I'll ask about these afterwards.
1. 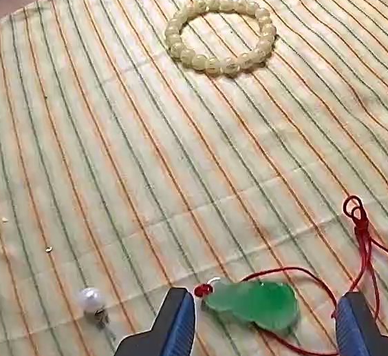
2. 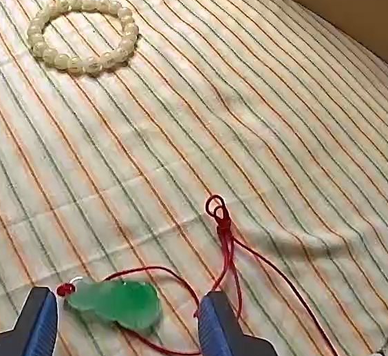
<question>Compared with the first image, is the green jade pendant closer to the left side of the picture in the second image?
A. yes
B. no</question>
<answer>A.</answer>
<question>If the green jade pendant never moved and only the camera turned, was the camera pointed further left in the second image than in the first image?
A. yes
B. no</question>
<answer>B.</answer>
